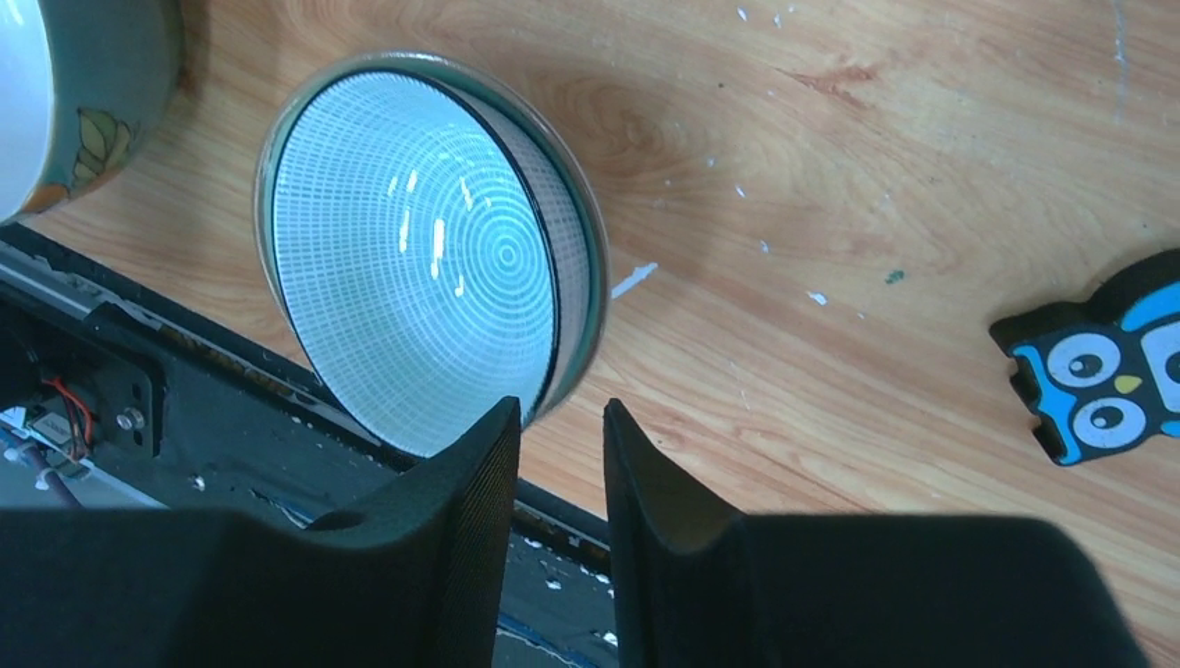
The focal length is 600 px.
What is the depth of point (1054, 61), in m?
0.166
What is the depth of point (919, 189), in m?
0.188
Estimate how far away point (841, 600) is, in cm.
3.1
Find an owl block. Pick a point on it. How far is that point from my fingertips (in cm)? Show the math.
Where the fingertips would meet: at (560, 409), depth ≈ 14.9 cm
Owl block: at (1095, 348), depth ≈ 17.4 cm
Ahead = object depth − fingertip depth = 17.4 − 14.9 = 2.5 cm
Right of the fingertips ≈ 15.6 cm
Down from the fingertips ≈ -1.4 cm
Straight-line distance = √(ahead² + right² + down²) = √(2.5² + 15.6² + (-1.4)²) = 15.9 cm
